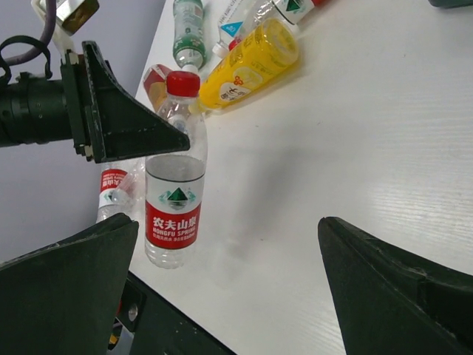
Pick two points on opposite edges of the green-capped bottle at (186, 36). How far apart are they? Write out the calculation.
Actual size ≈ 5.3 cm
Opposite edges: (175, 36), (202, 36)
Size in pixels = 202 - 175 = 27 px
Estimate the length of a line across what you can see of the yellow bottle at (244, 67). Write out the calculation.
Actual size ≈ 6.5 cm
Opposite edges: (231, 50), (259, 86)
Size in pixels = √((259 - 231)² + (86 - 50)²) = 46 px
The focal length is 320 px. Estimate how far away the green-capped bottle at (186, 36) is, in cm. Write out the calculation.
Depth = focal length × actual size / size in pixels = 320 × 5.3 / 27 = 62.8 cm
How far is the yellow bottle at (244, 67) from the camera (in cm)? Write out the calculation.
Depth = focal length × actual size / size in pixels = 320 × 6.5 / 46 = 45.2 cm
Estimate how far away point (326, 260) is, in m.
0.136
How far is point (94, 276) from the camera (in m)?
0.104
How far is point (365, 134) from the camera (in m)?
0.349
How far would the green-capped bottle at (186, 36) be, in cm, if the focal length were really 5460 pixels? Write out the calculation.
Depth = focal length × actual size / size in pixels = 5460 × 5.3 / 27 = 1071.8 cm
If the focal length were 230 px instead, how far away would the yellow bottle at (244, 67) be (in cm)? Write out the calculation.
Depth = focal length × actual size / size in pixels = 230 × 6.5 / 46 = 32.5 cm
